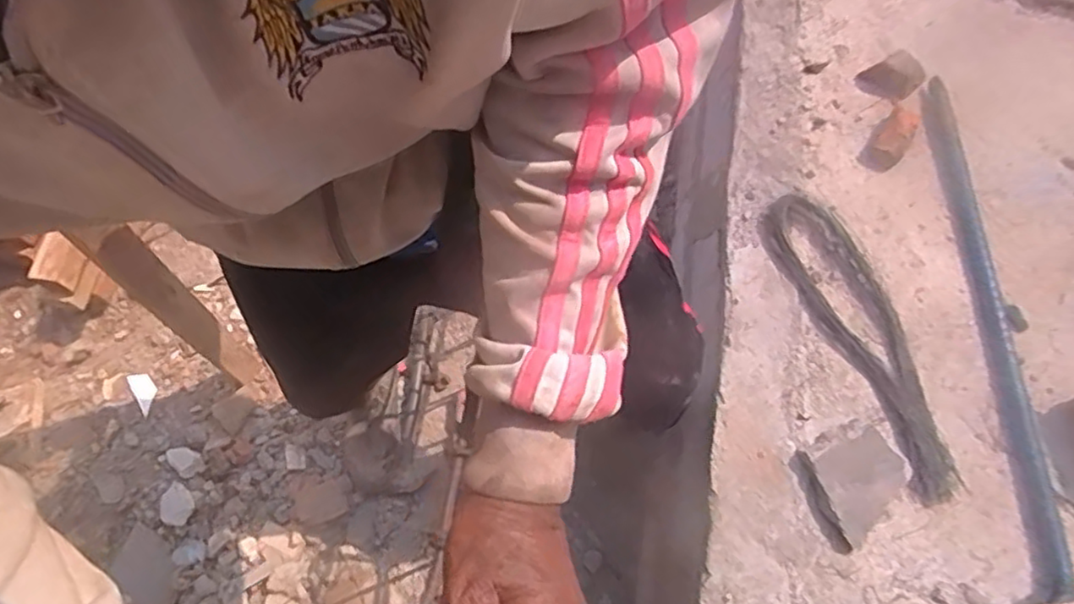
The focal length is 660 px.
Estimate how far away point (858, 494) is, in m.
0.79
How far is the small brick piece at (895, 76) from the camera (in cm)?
100.8
